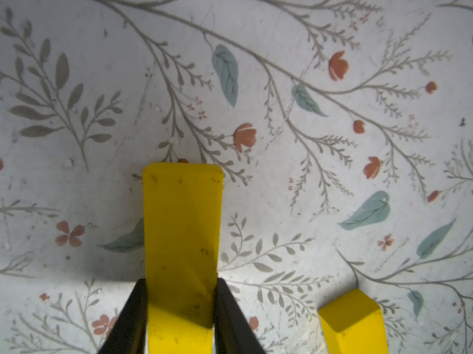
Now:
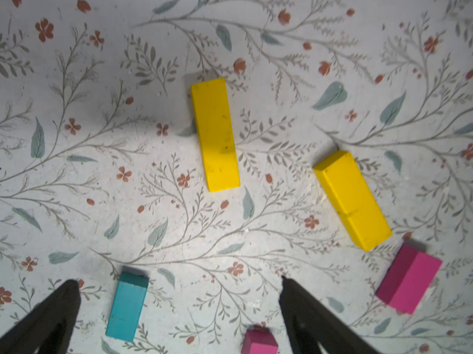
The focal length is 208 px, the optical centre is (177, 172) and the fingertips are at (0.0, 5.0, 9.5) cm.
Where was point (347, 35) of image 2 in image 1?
[415, 123]
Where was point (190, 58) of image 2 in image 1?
[150, 101]
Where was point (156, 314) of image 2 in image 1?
out of view
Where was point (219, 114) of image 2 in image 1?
[196, 245]
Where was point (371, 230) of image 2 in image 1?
out of view
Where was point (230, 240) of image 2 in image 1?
out of view
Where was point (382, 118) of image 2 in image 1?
[420, 249]
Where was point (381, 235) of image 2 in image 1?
out of view
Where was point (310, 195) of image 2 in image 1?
[305, 344]
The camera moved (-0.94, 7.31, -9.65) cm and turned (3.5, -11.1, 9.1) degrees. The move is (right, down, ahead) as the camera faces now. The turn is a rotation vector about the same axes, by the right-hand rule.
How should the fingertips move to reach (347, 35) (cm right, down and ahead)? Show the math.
Same point in image 1: (415, 123)
Lens distortion: small
Corrected for the turn = (415, 123) rotated by (-3.5, 11.1, -9.1) degrees = (514, 73)
Parallax in x = 514 − 347 = 167 px
Pixels from centre = 514 − 177 = 337 px
Depth = (focal length × move right − pixels from centre × move ahead) ÷ parallax = (208 × (-0.94) − 337 × (-9.65)) ÷ 167 = (-195.52 − (-3252.05)) ÷ 167 = 3056.53 ÷ 167 = 18.3 cm
Right of the camera ≈ 15.0 cm
Down from the camera ≈ -11.3 cm
From the fingertips = (right, down, depth) − fingertips = (15.0, -11.3, 18.3) − (0.0, 5.0, 9.5) = (15.0, -16.3, 8.8) cm
Would closing now pinch that exact spot? no
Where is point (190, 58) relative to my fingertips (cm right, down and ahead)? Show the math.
Same point in image 1: (150, 101)
Lens distortion: small, but non-square pixels can throw off triangulation
Depth ≈ 18.2 cm
Right of the camera ≈ 1.1 cm
Down from the camera ≈ -9.4 cm
From the fingertips = (right, down, depth) − fingertips = (1.1, -9.4, 18.2) − (0.0, 5.0, 9.5) = (1.1, -14.4, 8.7) cm
Would closing now pinch that exact spot? no
